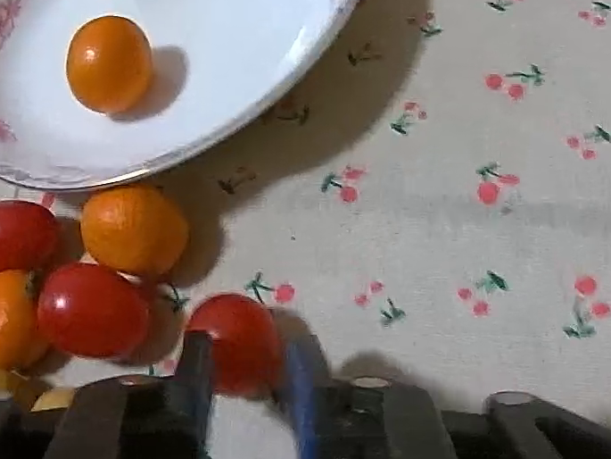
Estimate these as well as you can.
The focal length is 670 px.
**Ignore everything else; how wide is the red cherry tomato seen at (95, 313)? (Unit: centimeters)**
3.5cm wide.

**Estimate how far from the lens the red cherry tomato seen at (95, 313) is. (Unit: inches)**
Approximately 7.6in.

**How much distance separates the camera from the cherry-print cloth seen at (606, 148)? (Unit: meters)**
Close to 0.186m.

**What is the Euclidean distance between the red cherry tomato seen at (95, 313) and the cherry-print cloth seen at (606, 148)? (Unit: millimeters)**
Somewhere around 165mm.

